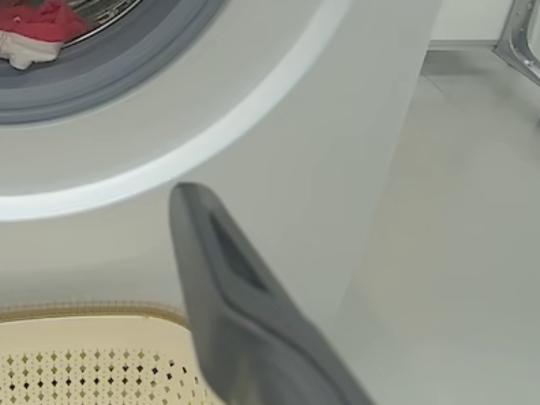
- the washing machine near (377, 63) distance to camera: 49.3 cm
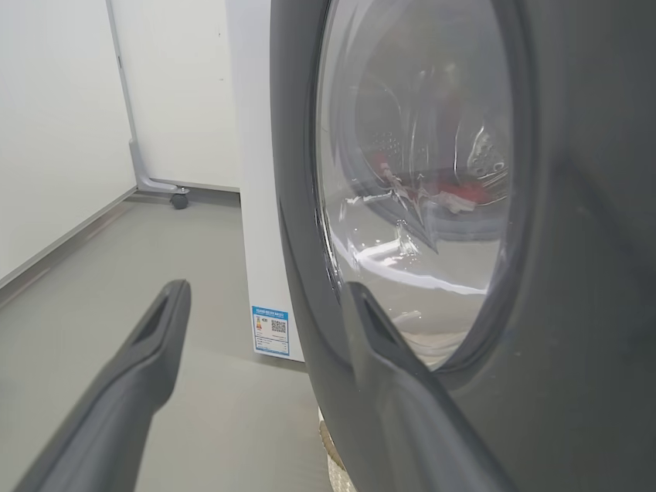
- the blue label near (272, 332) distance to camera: 63.9 cm
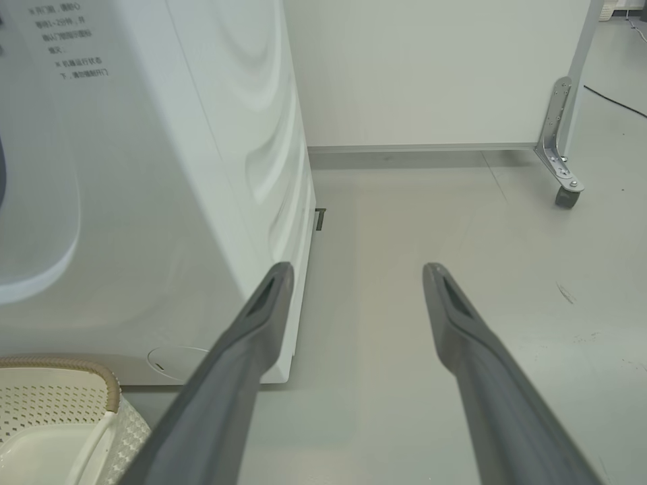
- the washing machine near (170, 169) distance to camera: 23.7 cm
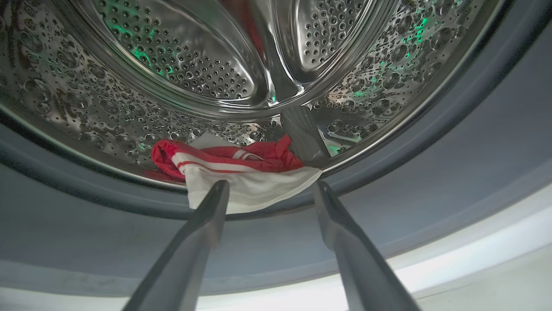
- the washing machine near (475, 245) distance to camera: 14.4 cm
